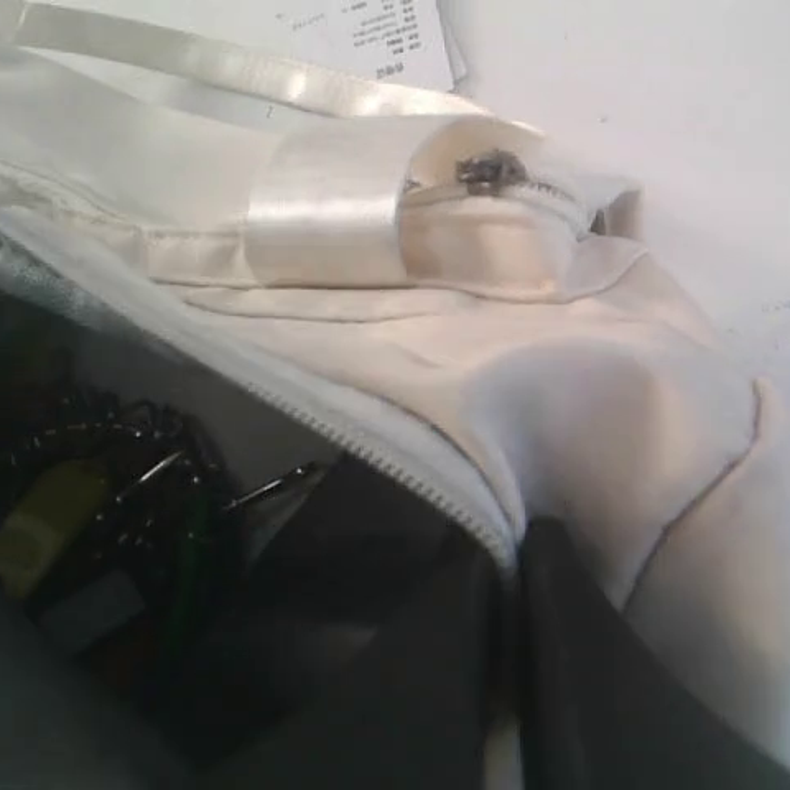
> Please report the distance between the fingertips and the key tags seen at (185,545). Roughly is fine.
15 cm
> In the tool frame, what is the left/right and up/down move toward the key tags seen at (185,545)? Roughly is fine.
left by 9 cm, then down by 6 cm
